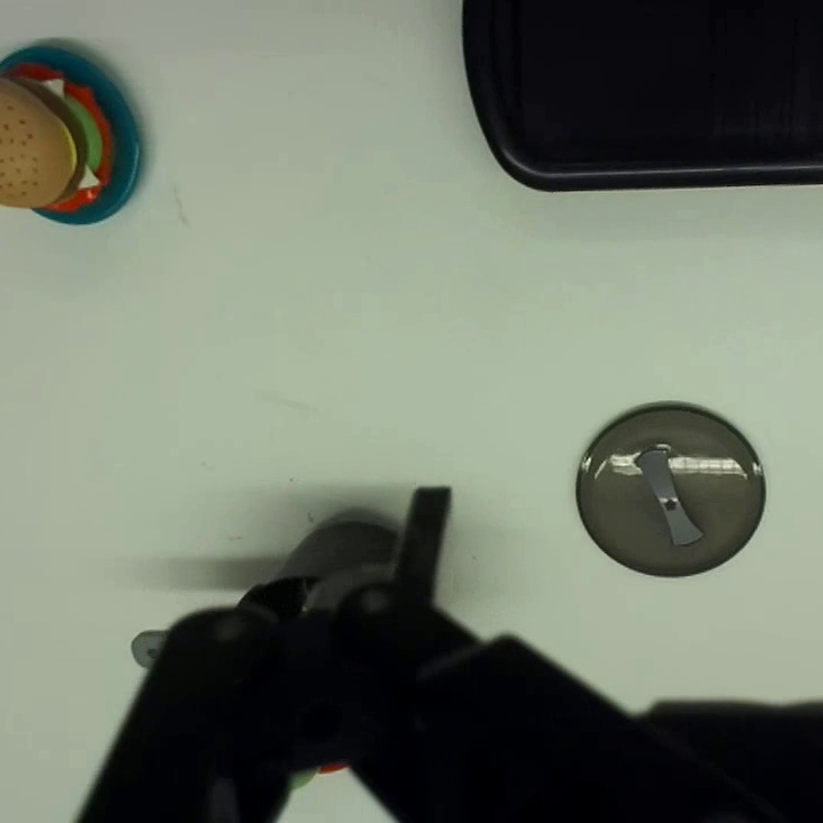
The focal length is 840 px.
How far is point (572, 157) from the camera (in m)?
0.444
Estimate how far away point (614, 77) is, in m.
0.436
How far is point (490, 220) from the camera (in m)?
0.477
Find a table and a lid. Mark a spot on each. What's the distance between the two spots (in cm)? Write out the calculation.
Table: pixel (325, 309), depth ≈ 50.8 cm
Lid: pixel (626, 533), depth ≈ 52.4 cm
Gap in the image plane ≈ 23.1 cm
Depth gap = 52.4 - 50.8 = 1.6 cm
Straight-line distance = sqrt(gap in the image plane^2 + depth gap^2) = sqrt(23.1^2 + 1.6^2) = 23.2 cm
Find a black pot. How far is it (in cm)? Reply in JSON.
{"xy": [335, 546], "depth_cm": 50.4}
